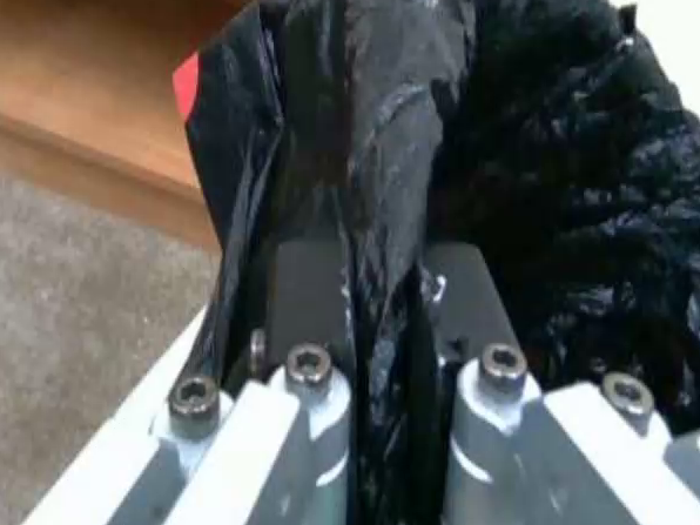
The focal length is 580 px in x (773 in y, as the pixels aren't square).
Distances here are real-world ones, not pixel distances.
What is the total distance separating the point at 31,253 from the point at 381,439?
519 mm

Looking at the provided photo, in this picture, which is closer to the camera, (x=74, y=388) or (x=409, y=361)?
(x=409, y=361)

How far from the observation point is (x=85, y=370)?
0.475 meters

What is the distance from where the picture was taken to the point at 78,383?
0.467 meters

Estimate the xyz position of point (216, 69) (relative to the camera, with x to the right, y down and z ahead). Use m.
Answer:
(-0.037, -0.040, 0.156)

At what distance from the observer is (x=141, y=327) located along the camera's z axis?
51.5 centimetres

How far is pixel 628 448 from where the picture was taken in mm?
73

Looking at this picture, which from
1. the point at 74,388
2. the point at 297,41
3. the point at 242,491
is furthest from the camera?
the point at 74,388

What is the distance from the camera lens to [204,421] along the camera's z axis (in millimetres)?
86

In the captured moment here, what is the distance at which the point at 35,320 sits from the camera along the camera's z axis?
0.485 metres

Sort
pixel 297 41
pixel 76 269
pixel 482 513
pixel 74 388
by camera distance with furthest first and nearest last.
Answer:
pixel 76 269
pixel 74 388
pixel 297 41
pixel 482 513

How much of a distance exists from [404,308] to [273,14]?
7.6cm

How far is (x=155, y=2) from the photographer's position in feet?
2.298

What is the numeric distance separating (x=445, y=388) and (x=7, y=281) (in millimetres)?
516

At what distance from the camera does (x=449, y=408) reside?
95 millimetres

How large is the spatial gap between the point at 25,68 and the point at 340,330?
0.590 metres

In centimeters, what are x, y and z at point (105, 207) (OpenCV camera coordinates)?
(-25.0, -4.2, 57.2)

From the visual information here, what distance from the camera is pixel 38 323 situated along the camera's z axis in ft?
1.590

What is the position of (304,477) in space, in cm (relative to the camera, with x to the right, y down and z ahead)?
(-0.7, 2.3, 8.3)

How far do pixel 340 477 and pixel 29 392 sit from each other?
44.4 centimetres

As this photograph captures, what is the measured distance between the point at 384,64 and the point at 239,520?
0.076m

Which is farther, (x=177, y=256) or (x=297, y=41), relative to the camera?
(x=177, y=256)
